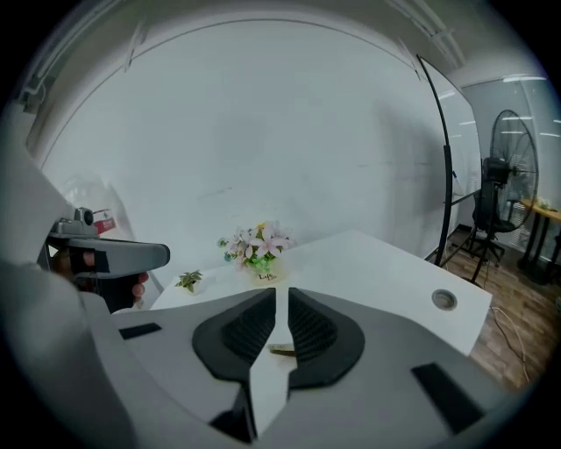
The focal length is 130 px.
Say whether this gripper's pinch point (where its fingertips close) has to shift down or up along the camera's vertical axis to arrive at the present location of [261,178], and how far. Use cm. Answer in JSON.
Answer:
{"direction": "up", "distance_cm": 24.4}

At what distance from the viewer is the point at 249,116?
0.469m

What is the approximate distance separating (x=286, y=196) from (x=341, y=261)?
34.8cm

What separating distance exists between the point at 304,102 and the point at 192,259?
0.922 meters

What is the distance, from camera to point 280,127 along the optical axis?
50.6cm

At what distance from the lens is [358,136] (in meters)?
0.578

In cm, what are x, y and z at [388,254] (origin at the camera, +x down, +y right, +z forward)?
(10.6, 36.2, 37.1)

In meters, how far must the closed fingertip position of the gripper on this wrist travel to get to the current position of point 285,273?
0.310

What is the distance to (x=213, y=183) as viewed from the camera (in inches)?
20.04

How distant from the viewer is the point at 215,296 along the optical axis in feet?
1.178

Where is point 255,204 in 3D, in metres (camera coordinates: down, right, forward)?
(-0.081, -0.114, 0.563)

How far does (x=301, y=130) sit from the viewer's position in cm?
52.4

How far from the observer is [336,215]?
25.57 inches

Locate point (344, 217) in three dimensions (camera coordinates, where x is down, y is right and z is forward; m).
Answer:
(-0.029, 0.335, 0.664)

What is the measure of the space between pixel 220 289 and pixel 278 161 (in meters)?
0.543

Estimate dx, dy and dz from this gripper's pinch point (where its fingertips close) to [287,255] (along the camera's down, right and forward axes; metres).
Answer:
(0.079, 0.032, 0.424)

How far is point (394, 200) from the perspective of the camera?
0.722 meters

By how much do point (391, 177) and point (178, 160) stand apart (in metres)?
1.166

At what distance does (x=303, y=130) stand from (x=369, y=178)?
44.5cm

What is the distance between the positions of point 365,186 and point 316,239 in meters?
0.410

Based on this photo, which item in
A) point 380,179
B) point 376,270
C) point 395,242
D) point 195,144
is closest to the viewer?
point 376,270

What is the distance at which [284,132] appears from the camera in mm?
514

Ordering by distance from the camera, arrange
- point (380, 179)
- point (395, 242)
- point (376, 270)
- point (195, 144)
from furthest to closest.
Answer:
point (395, 242)
point (380, 179)
point (195, 144)
point (376, 270)

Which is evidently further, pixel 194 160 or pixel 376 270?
pixel 194 160

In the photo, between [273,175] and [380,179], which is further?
[380,179]

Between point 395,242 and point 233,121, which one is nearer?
point 233,121

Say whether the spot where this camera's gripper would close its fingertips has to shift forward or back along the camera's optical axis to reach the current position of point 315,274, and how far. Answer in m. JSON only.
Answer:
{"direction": "forward", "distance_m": 0.276}
